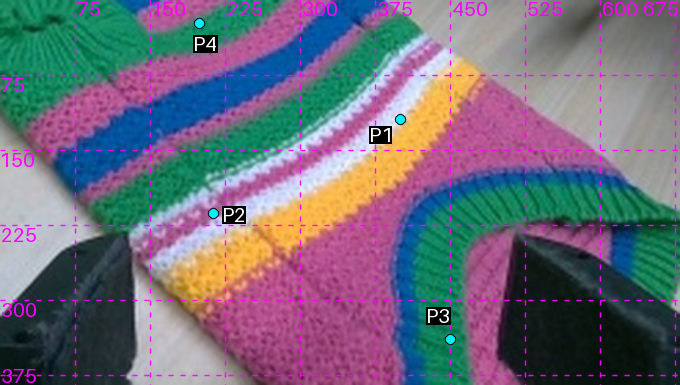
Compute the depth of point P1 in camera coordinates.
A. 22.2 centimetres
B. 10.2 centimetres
A
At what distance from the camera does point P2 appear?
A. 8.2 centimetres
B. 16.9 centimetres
B
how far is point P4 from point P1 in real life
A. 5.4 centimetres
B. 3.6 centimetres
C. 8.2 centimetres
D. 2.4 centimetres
C
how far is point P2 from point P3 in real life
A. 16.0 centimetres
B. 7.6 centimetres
B
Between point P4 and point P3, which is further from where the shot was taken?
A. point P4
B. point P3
A
